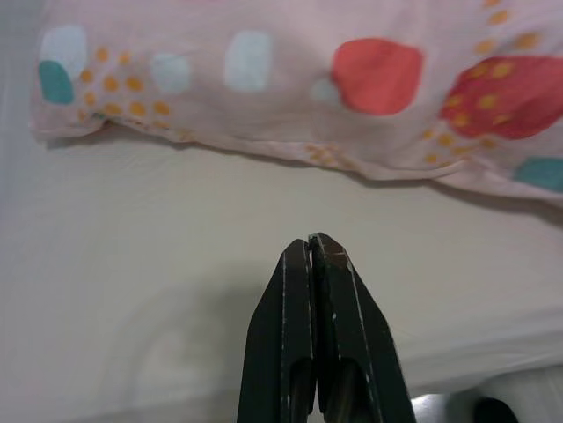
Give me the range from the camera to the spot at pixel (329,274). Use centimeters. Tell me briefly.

The spot at pixel (329,274) sits 8.1cm from the camera.

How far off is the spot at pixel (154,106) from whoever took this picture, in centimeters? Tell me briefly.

The range from the camera to the spot at pixel (154,106) is 31.1cm.

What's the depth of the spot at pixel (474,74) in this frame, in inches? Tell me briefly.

Seen from the camera, the spot at pixel (474,74) lies at a depth of 8.6in.

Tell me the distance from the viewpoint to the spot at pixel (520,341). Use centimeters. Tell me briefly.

The spot at pixel (520,341) sits 26.9cm from the camera.

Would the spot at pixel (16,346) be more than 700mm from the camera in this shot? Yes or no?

no

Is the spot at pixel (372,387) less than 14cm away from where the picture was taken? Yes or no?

yes

